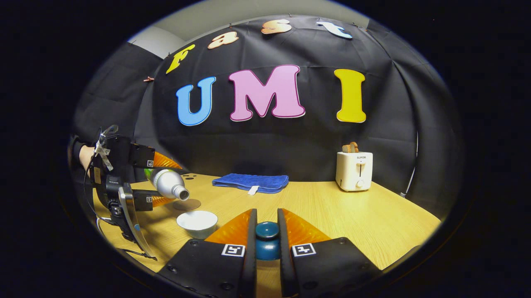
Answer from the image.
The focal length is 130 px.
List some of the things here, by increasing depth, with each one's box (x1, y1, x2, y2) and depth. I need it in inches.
white bowl: [176, 211, 218, 239], 7.7 in
yellow letter I: [334, 69, 366, 123], 20.0 in
blue towel: [212, 173, 289, 194], 21.6 in
pink letter M: [229, 65, 305, 121], 21.9 in
blue letter U: [176, 77, 216, 126], 28.4 in

